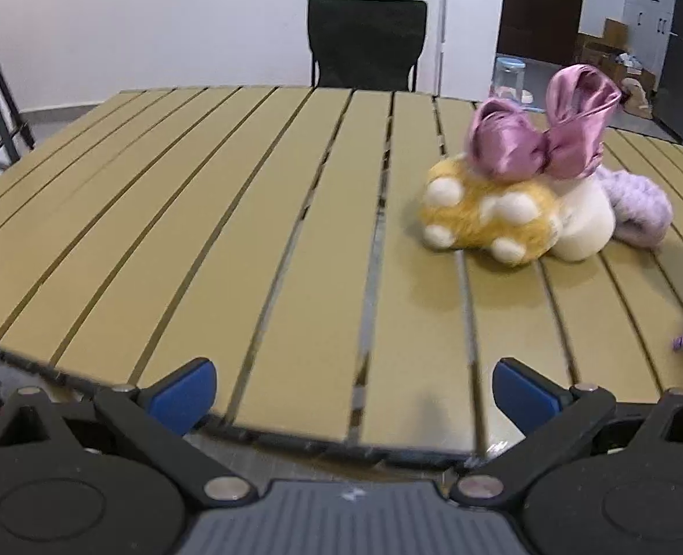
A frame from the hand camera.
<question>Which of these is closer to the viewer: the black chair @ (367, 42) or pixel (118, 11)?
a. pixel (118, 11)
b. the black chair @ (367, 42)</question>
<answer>b</answer>
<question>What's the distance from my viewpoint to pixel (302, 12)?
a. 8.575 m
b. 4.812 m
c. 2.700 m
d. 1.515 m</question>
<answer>d</answer>
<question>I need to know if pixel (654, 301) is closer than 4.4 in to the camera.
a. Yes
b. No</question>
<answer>b</answer>
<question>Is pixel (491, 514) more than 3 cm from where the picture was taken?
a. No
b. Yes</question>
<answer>b</answer>
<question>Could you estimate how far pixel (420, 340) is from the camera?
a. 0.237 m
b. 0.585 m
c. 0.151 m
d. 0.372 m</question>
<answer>a</answer>
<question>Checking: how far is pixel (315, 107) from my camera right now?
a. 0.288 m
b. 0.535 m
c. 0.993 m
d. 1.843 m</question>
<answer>b</answer>
